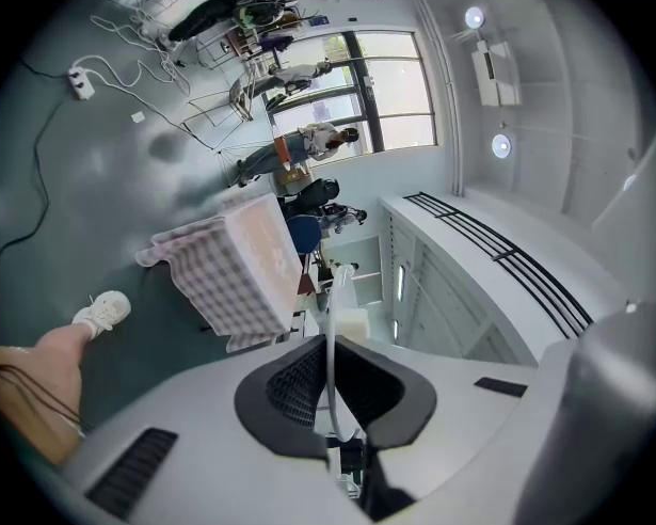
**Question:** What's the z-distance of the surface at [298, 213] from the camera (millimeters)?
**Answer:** 1807 millimeters

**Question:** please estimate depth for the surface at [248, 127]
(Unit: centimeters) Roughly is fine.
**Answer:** 198 centimeters

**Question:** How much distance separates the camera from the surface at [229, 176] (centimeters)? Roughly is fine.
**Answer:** 150 centimeters

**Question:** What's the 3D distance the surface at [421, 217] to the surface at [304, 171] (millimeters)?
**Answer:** 2606 millimeters

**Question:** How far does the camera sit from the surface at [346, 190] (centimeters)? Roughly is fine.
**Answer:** 400 centimeters

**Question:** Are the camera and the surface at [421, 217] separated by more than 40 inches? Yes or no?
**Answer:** yes

